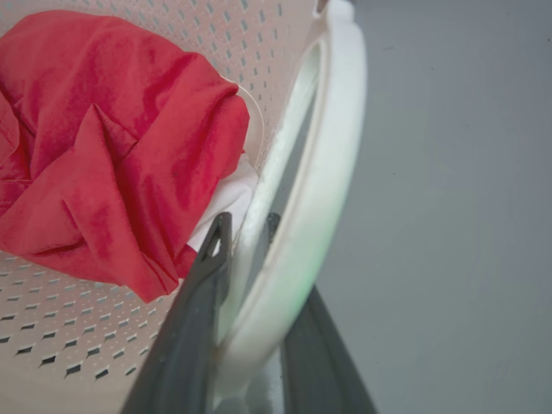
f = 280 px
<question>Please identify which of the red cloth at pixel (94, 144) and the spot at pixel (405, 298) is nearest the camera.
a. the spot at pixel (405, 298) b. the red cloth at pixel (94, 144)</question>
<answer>b</answer>
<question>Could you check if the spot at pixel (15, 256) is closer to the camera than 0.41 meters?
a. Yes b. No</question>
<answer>a</answer>
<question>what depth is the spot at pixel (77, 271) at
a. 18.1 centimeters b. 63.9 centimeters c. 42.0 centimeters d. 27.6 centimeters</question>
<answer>a</answer>
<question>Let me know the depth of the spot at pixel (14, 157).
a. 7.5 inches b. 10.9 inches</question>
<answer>a</answer>
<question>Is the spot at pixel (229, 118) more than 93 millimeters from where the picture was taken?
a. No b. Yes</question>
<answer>b</answer>
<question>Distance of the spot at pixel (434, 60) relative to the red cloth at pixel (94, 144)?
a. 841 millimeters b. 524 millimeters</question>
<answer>b</answer>
